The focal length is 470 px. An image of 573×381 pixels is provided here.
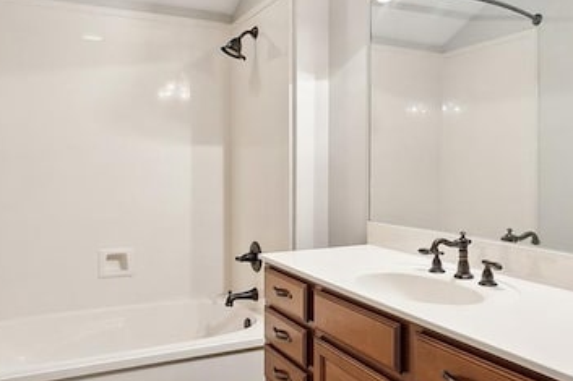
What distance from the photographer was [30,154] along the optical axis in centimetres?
268

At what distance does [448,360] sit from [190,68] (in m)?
2.53

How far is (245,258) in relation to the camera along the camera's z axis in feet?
8.22

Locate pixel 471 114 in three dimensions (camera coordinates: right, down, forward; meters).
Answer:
(0.67, -0.28, 1.75)

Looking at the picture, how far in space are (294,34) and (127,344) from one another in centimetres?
206

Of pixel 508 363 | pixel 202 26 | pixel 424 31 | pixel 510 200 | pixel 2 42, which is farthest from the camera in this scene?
pixel 202 26

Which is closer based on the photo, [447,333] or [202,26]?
[447,333]

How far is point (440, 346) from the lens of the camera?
1.08 m

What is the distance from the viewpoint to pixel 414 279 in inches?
63.8

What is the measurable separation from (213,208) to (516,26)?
2153 millimetres

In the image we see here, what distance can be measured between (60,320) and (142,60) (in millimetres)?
1654

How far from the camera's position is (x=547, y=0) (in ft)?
4.78

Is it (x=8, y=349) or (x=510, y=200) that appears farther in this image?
(x=8, y=349)

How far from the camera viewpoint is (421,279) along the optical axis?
161 centimetres

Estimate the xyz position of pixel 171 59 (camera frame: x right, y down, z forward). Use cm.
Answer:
(-76, -86, 301)

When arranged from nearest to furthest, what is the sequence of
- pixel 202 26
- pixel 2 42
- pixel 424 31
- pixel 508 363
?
pixel 508 363
pixel 424 31
pixel 2 42
pixel 202 26

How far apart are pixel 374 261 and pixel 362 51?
99 centimetres

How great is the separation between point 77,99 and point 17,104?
327 mm

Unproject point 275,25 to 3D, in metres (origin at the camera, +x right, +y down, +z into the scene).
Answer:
(-0.07, -0.91, 2.54)

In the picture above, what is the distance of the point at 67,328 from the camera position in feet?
9.06

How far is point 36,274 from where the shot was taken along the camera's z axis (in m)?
2.72

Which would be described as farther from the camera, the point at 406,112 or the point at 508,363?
the point at 406,112

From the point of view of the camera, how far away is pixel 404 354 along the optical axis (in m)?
1.19
